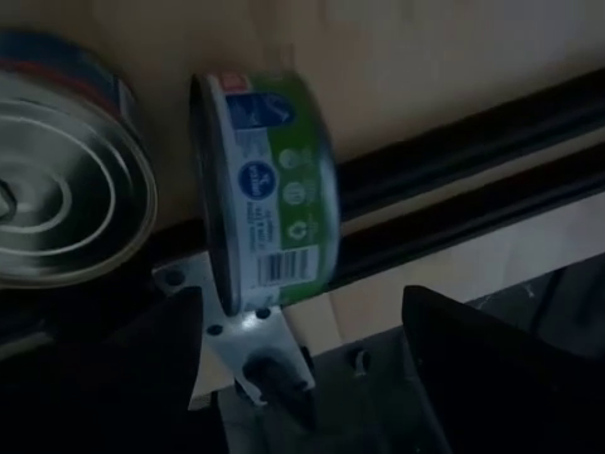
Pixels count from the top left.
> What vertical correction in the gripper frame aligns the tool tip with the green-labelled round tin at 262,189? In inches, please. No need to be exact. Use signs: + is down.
-1
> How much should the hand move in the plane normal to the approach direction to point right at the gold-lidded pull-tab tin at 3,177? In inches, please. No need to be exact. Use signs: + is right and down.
(-3, -1)
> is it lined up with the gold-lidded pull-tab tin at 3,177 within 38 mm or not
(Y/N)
N
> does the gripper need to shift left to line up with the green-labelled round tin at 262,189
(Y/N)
Y
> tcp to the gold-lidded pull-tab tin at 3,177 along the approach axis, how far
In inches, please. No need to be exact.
1
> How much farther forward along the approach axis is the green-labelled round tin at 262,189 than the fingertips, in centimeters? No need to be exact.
1
